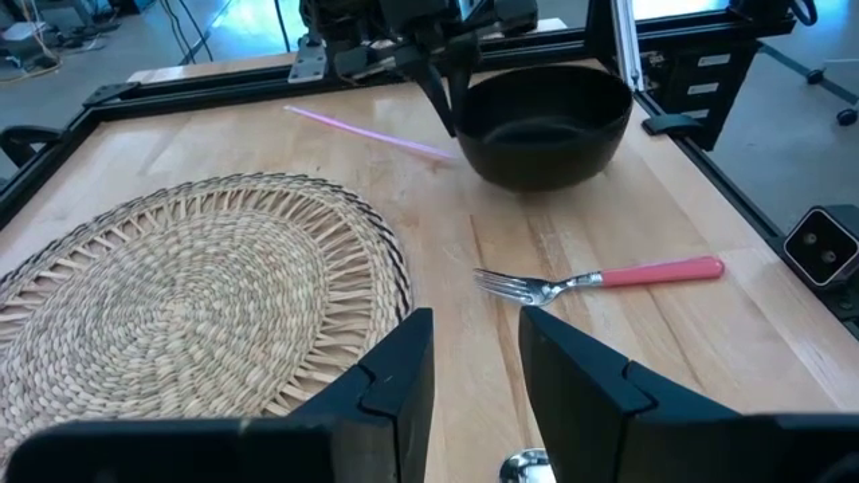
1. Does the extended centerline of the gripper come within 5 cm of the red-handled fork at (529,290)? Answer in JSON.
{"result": false}
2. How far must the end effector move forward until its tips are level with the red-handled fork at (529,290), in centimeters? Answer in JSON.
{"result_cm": 20.6}
